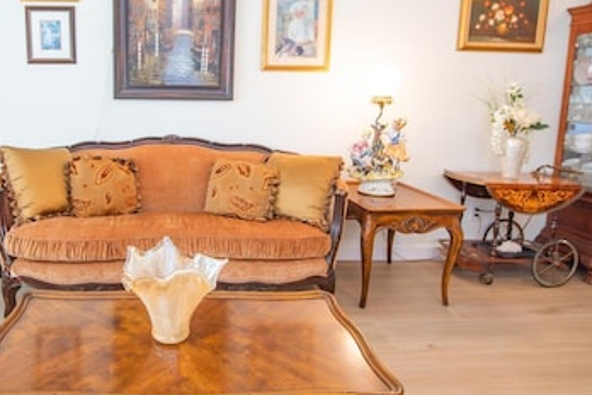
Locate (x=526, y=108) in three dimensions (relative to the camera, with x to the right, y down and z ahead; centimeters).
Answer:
(159, -66, 355)

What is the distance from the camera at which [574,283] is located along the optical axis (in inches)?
142

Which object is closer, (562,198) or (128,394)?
(128,394)

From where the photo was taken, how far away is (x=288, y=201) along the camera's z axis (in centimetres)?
282

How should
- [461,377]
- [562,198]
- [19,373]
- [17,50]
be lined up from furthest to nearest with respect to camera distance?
[562,198] → [17,50] → [461,377] → [19,373]

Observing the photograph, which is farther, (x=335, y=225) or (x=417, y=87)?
(x=417, y=87)

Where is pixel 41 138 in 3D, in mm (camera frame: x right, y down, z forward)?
(-1792, -406, 2958)

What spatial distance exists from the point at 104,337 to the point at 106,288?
960 mm

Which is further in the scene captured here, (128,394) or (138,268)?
(138,268)

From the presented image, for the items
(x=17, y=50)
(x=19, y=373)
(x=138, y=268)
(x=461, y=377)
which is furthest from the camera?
(x=17, y=50)

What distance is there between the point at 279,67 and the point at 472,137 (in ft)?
5.09

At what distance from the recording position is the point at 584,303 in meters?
3.29

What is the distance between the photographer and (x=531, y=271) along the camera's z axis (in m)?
3.73

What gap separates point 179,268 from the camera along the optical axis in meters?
1.65

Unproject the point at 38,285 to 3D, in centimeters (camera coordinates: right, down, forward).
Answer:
(-139, 47, 234)

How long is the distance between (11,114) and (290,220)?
2046mm

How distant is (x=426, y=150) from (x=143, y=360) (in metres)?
2.78

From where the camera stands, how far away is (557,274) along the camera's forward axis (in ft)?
12.1

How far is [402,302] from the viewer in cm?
306

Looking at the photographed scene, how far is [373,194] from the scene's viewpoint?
3.06 metres

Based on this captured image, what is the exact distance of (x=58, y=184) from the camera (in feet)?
8.29

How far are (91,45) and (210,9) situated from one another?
0.86 metres

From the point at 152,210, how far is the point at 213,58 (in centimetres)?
112
